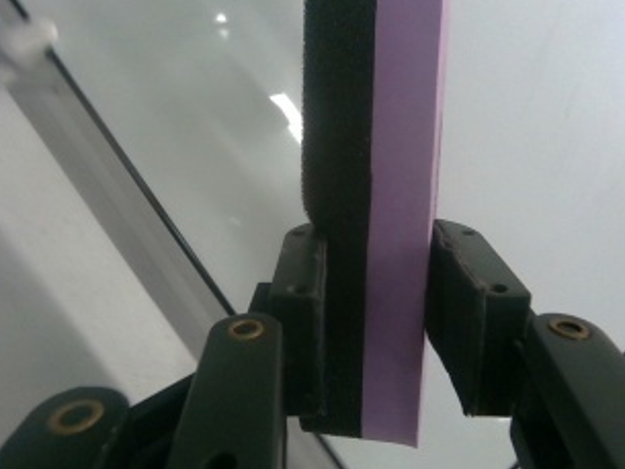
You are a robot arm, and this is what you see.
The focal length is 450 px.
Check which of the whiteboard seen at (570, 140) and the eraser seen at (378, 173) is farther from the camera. The whiteboard.
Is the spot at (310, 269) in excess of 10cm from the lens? No
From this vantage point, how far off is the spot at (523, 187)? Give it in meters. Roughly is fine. Around 0.22m.
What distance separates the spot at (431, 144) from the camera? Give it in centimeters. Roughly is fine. 9cm.
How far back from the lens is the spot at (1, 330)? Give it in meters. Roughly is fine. Somewhere near 0.15m.
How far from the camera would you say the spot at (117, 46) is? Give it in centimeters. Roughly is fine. Depth: 20cm.
